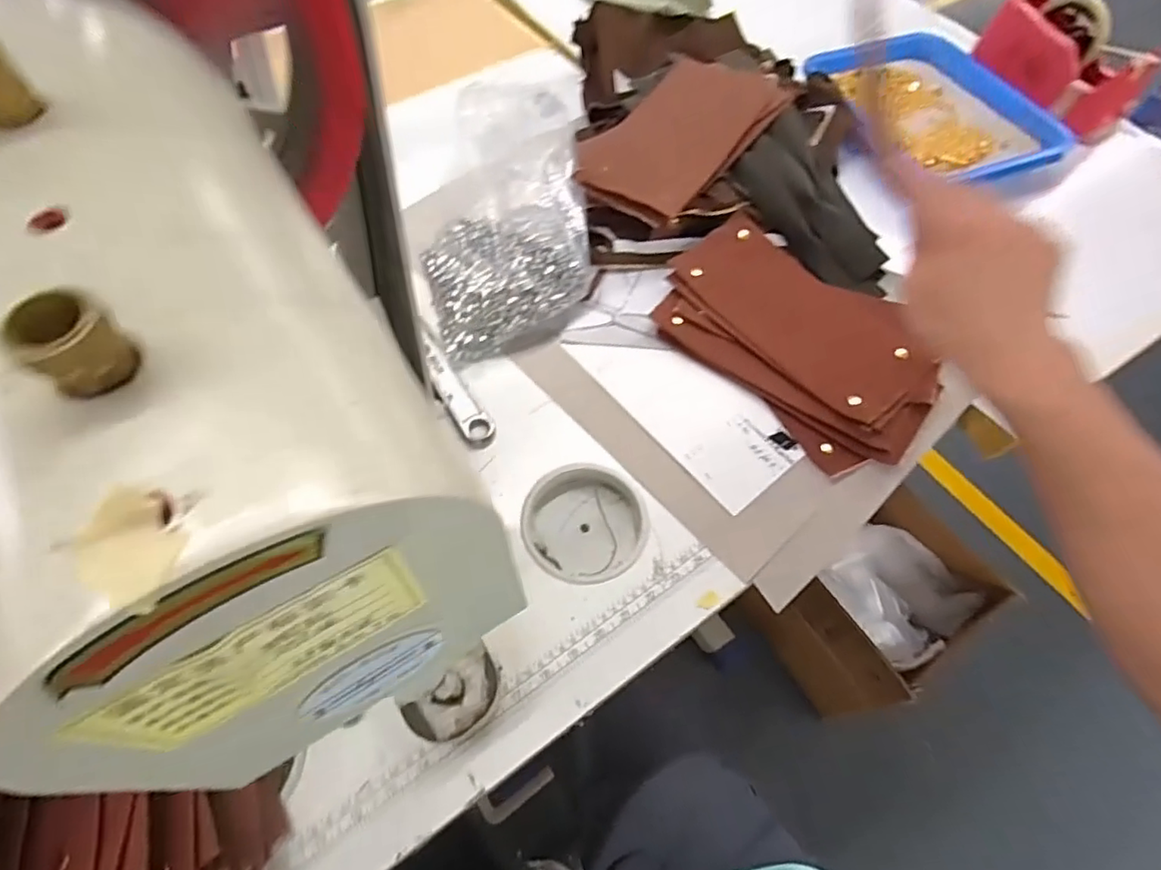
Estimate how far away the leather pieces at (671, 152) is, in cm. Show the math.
Endpoints: (743, 69), (608, 206)
Actual span ≈ 21.6 cm
Apparent span = √((743 - 608)² + (206 - 69)²) = 192 px
Focal length ≈ 600 px
Distance from the camera = focal length · actual span / apparent span = 600 · 21.6 / 192 = 67.5 cm
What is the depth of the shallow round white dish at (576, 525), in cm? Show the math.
Endpoints: (520, 525), (647, 525)
Actual span ≈ 11.1 cm
Apparent span = 647 - 520 = 127 px
Distance from the camera = focal length · actual span / apparent span = 600 · 11.1 / 127 = 52.4 cm
